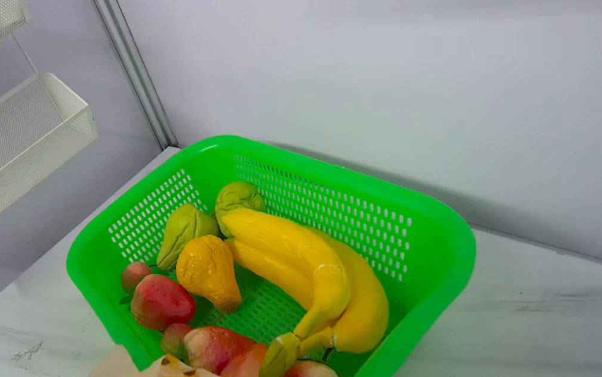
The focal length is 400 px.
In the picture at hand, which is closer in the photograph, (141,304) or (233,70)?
(141,304)

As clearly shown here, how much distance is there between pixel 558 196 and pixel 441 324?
147 mm

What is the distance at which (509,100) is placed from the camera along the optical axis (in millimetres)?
403

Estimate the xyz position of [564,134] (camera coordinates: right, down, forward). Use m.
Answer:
(0.201, -0.037, 0.394)

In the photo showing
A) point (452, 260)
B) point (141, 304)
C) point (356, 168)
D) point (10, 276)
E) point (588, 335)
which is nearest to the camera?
point (452, 260)

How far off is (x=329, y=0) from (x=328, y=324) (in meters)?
0.30

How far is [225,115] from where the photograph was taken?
649 mm

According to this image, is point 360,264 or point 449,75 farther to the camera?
point 449,75

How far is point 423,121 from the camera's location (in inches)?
18.02

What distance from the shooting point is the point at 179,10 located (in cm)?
57.4

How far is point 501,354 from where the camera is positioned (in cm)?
36.4

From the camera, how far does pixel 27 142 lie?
0.56 m

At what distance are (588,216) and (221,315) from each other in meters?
0.34

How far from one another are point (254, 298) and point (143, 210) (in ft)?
0.61

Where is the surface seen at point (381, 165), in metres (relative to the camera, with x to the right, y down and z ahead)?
(0.087, -0.024, 0.518)

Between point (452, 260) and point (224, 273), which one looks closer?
point (452, 260)

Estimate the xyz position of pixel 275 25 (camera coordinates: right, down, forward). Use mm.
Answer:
(-36, -177, 495)

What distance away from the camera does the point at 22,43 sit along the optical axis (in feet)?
1.82

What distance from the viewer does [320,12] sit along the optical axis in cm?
45.4

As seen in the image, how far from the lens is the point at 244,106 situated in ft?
2.00

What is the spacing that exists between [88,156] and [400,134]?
0.53 m

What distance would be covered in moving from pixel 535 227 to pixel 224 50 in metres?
0.41

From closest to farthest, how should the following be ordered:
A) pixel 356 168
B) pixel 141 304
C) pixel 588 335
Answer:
pixel 588 335
pixel 141 304
pixel 356 168
